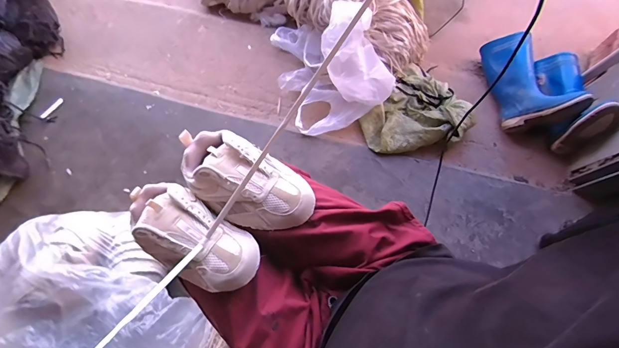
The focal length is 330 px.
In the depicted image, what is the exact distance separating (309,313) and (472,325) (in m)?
0.276

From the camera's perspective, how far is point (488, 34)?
1.196 meters

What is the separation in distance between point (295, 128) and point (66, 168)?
2.464 feet

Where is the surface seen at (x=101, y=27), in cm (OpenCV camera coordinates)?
(-79.2, -55.8, 125.0)

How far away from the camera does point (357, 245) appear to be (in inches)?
19.81

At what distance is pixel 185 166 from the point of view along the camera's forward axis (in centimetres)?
51.6

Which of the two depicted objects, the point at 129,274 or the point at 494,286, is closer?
the point at 494,286

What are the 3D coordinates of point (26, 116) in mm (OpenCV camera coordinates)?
(-941, -190, 1089)

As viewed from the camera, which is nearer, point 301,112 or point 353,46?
point 353,46

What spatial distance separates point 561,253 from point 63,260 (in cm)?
96.9

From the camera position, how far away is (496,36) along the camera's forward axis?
1193mm

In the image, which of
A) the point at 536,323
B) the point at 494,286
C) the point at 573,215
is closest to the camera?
the point at 536,323

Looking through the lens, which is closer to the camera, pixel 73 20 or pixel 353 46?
pixel 353 46

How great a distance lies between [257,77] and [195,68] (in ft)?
0.752

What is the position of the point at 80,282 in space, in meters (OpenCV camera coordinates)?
(-0.537, 0.256, 0.770)

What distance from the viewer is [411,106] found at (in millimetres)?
1045

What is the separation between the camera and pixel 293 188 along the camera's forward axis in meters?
0.507

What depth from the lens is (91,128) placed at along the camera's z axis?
1110 mm

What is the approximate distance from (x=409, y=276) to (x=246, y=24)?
1155 millimetres

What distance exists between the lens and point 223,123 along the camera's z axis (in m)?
1.084

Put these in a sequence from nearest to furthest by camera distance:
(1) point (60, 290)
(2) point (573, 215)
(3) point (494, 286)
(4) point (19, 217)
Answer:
(3) point (494, 286) → (1) point (60, 290) → (2) point (573, 215) → (4) point (19, 217)

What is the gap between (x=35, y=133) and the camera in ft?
3.580

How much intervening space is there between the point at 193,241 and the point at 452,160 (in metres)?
0.820
